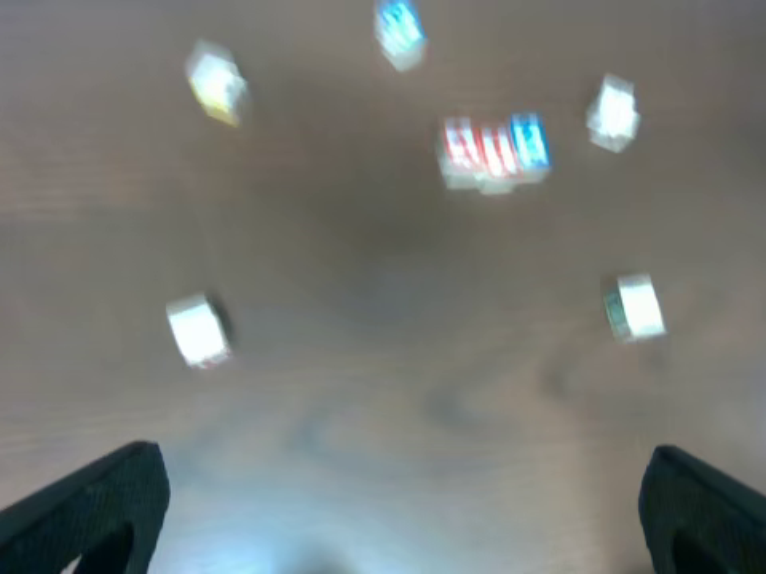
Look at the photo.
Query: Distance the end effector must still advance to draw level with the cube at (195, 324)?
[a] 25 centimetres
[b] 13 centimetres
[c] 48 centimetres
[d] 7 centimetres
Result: a
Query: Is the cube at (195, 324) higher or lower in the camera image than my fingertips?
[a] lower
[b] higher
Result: b
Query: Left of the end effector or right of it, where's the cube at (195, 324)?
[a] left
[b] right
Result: a
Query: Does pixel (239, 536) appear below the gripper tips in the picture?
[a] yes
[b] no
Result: a
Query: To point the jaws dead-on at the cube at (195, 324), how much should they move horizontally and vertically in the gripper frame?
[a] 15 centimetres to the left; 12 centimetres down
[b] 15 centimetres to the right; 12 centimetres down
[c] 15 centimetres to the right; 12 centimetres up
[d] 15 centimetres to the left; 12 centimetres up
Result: a
